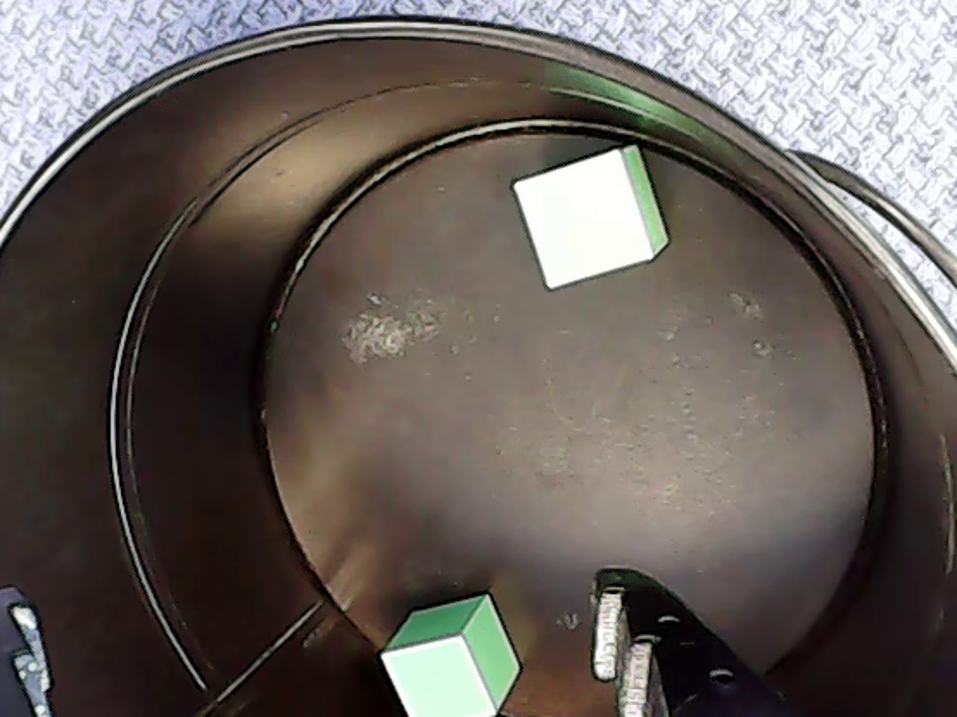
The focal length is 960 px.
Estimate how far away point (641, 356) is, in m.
0.227
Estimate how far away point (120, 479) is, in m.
0.224
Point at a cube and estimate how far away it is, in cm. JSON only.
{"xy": [451, 664], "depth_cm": 24.3}
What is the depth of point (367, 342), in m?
0.248
